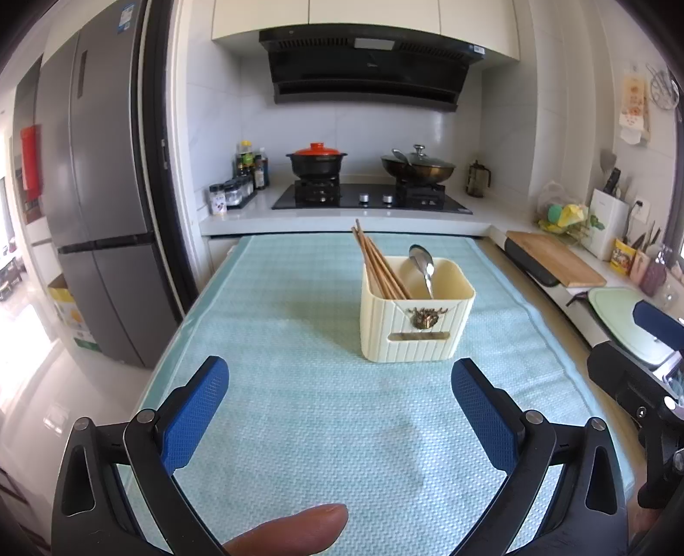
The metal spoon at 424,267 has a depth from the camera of 438 millimetres.
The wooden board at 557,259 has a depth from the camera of 566 millimetres.
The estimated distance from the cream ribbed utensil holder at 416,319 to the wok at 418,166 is 745 millimetres.
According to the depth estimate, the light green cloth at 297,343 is 441 millimetres from the camera.
